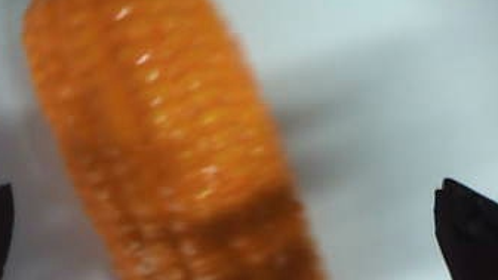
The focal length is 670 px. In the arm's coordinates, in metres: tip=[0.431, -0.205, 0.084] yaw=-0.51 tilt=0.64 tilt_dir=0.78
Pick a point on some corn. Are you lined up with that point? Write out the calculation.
Corn: pixel (187, 185)
Going straight down, the gripper lands at: (207, 210)
Gap right in the picture ≈ -0.004 m
Gap up in the picture ≈ 0.006 m
Picture right, in the arm's axes = (cos(yaw), sin(yaw)) = (cos(-0.51), sin(-0.51)) = (0.873, -0.488)
Picture up, in the arm's axes = (-sin(yaw), cos(yaw)) = (0.488, 0.873)
Move = gap right · picture right + gap up · picture up = -0.004 · (0.873, -0.488) + 0.006 · (0.488, 0.873) = (-0.001, 0.007) m
Goal = tip + move = (0.431, -0.205) + (-0.001, 0.007) = (0.430, -0.198) m
Distance to move = √((-0.001)² + 0.007²) = 0.007 m
Lined up (within 0.02 m)? 0.007 < 0.02, so yes
